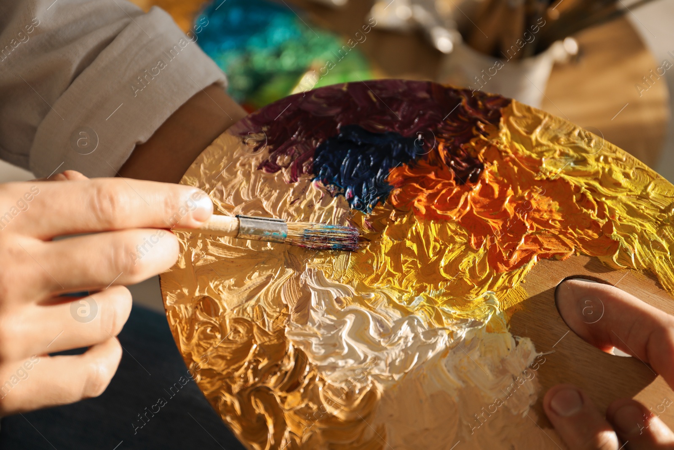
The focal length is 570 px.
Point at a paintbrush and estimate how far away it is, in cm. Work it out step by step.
Pixel: (282, 232)
Opposite edges: (175, 228), (359, 240)
Apparent size = √((359 - 175)² + (240 - 228)²) = 184 px
Physical size ≈ 8.1 cm
Distance from the camera = focal length · physical size / apparent size = 570 · 8.1 / 184 = 25.1 cm
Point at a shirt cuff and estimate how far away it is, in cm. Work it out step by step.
Pixel: (123, 98)
Opposite edges: (35, 174), (195, 33)
Apparent size = √((195 - 35)² + (174 - 33)²) = 213 px
Physical size ≈ 10.7 cm
Distance from the camera = focal length · physical size / apparent size = 570 · 10.7 / 213 = 28.6 cm
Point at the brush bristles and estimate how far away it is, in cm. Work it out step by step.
Pixel: (323, 236)
Opposite edges: (288, 233), (359, 240)
Apparent size = √((359 - 288)² + (240 - 233)²) = 71 px
Physical size ≈ 3.2 cm
Distance from the camera = focal length · physical size / apparent size = 570 · 3.2 / 71 = 25.7 cm
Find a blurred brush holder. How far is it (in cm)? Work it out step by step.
Pixel: (501, 73)
Opposite edges: (439, 70), (565, 59)
Apparent size = √((565 - 439)² + (70 - 59)²) = 126 px
Physical size ≈ 10.0 cm
Distance from the camera = focal length · physical size / apparent size = 570 · 10.0 / 126 = 45.2 cm
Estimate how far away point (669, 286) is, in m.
0.251
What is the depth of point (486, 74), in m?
0.452
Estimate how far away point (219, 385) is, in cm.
22.1
